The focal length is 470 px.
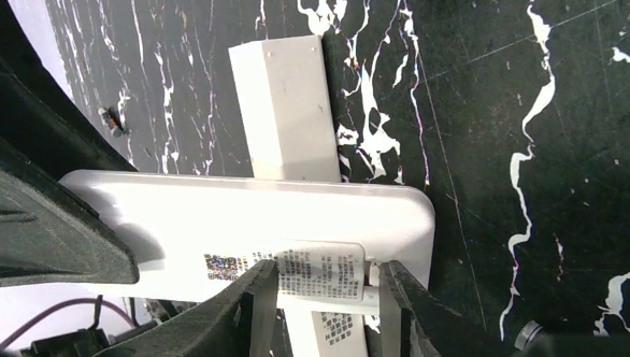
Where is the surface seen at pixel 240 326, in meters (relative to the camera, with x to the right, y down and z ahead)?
(-0.016, 0.032, 0.101)

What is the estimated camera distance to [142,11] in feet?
1.116

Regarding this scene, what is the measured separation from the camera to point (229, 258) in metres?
0.156

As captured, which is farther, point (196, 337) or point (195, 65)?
point (195, 65)

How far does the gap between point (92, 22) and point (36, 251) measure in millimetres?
367

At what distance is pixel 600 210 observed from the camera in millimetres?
109

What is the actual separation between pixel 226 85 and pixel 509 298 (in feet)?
0.610

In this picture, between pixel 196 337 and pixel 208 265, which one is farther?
pixel 208 265

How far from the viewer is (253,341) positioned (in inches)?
4.43

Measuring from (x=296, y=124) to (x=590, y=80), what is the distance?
0.102 metres

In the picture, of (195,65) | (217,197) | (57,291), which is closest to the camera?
(217,197)

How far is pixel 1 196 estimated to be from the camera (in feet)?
0.492

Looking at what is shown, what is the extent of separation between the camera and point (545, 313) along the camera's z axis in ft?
0.422

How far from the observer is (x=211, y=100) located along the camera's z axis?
0.283 metres

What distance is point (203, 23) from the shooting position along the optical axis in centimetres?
26.5

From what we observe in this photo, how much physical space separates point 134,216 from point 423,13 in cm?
11.2

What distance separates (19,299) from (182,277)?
0.724m

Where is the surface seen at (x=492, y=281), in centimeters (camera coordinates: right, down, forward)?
(5.6, 3.2, 14.2)

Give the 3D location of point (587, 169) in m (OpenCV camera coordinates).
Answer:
(0.067, -0.002, 0.110)

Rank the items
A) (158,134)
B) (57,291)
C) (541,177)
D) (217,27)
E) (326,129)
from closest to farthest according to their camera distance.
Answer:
(541,177) < (326,129) < (217,27) < (158,134) < (57,291)

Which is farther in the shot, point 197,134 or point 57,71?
point 57,71

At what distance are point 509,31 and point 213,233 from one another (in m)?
0.106

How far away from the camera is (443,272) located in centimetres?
15.9
